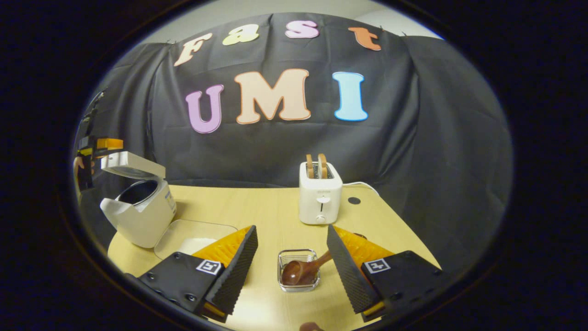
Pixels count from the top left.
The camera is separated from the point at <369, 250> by 85 millimetres.
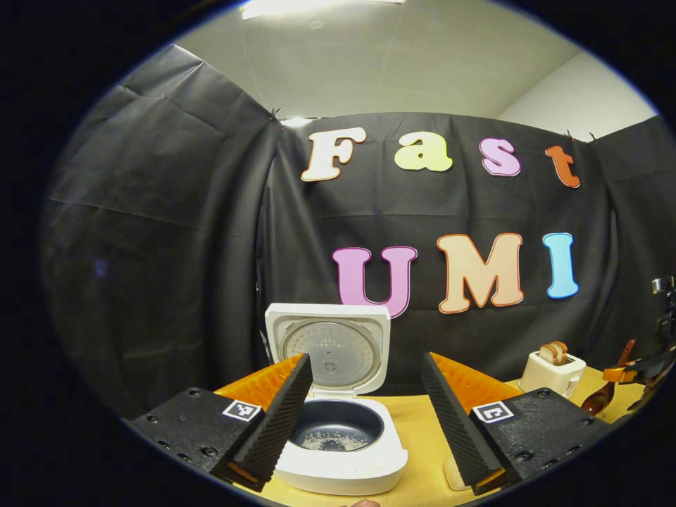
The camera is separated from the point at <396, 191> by 847 millimetres.
